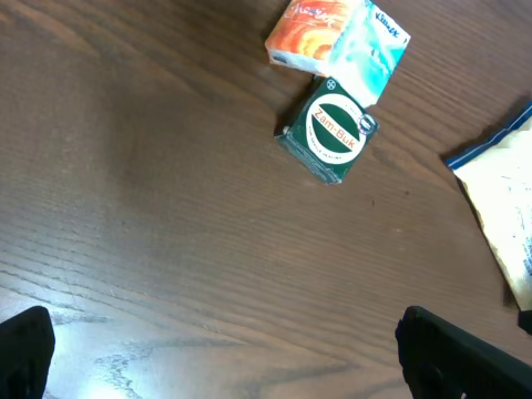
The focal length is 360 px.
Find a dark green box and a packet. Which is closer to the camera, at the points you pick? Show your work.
Dark green box: at (326, 136), depth ~ 28.5 cm
Packet: at (513, 171), depth ~ 34.8 cm
Comparison: 28.5 < 34.8
Closer: dark green box
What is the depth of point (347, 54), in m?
0.28
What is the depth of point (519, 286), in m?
0.37
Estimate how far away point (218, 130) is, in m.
0.29
